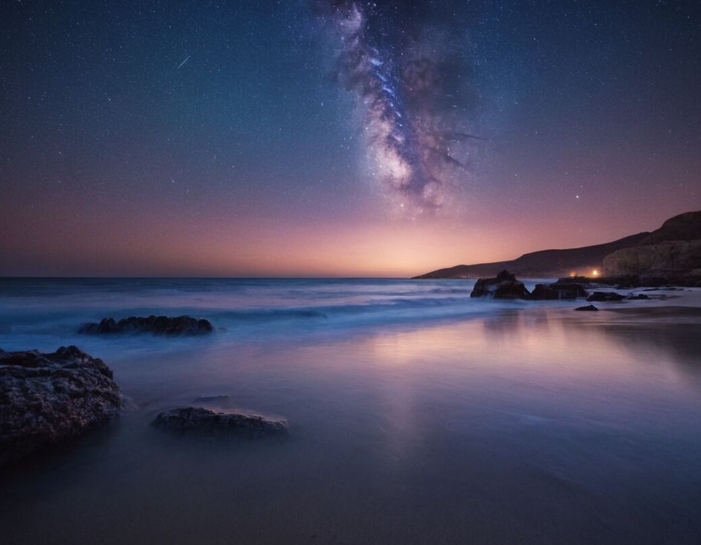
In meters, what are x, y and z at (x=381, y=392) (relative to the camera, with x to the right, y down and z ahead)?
(0.39, 1.52, 4.33)

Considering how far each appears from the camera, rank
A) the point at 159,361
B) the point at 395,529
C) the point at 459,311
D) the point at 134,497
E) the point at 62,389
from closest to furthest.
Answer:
the point at 395,529 < the point at 134,497 < the point at 62,389 < the point at 159,361 < the point at 459,311

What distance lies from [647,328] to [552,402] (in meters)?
7.48

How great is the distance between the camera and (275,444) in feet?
9.38

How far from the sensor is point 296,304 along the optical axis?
893 inches

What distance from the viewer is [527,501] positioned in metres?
2.05

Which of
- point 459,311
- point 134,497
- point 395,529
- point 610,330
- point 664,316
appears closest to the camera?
point 395,529

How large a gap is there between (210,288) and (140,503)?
47811 mm

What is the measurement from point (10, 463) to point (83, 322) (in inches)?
538

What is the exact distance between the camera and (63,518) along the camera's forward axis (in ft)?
6.62

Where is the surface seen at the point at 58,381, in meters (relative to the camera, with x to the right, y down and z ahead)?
(-2.76, 1.04, 3.33)

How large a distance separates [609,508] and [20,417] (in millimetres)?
4173

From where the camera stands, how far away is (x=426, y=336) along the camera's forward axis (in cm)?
948

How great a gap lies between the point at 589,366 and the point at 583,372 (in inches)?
15.9

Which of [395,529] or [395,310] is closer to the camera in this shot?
[395,529]

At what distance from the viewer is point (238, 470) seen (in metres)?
2.47

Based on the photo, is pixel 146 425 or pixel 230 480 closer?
pixel 230 480

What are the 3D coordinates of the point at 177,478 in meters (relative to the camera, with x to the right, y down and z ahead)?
(-1.19, 1.42, 2.41)

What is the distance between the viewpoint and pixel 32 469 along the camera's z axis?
2.54 metres

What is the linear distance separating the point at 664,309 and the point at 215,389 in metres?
17.7

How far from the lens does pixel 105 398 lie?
3.59 m

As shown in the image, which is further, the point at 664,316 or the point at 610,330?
the point at 664,316

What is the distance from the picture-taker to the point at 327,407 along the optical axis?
3809 mm
